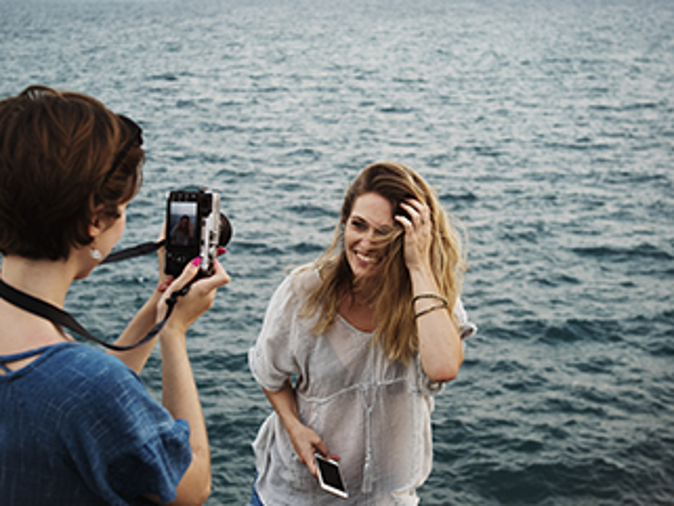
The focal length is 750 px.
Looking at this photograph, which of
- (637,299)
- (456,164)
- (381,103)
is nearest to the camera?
(637,299)

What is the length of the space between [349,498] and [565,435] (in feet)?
27.0

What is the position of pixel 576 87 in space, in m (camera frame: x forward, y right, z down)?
(43.62, 13.73, -9.56)

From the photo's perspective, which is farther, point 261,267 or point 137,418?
point 261,267

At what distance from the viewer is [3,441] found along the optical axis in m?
1.41

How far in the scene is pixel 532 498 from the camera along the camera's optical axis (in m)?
9.34

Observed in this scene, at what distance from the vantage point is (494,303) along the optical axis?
14409mm

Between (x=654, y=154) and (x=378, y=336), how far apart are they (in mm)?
25825

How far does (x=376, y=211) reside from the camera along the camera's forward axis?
308 cm

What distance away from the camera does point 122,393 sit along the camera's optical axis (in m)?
1.41

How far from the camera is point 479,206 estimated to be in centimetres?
2060

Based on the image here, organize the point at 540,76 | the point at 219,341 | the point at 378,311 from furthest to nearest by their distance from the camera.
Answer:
the point at 540,76 > the point at 219,341 > the point at 378,311

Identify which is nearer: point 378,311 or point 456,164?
point 378,311

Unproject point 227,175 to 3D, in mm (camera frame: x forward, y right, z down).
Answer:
(22866, -3357, -2388)

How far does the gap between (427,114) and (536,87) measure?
38.5ft

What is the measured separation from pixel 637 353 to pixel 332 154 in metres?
15.2

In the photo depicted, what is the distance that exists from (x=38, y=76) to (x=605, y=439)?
4400 cm

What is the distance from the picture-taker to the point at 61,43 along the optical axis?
68.4 m

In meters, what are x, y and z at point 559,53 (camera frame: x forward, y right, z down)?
(63.83, 18.72, -16.85)

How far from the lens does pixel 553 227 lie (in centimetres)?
1879

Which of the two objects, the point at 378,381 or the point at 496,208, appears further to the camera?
the point at 496,208

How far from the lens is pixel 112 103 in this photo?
35.6m

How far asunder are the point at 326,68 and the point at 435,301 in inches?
2087
